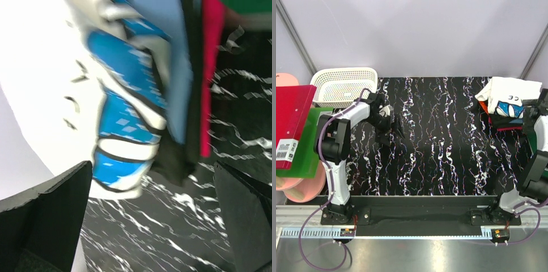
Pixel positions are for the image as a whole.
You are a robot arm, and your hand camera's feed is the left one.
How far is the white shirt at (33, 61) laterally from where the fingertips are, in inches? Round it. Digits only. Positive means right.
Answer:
-5
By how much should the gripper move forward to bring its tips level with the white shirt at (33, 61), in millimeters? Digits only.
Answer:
123
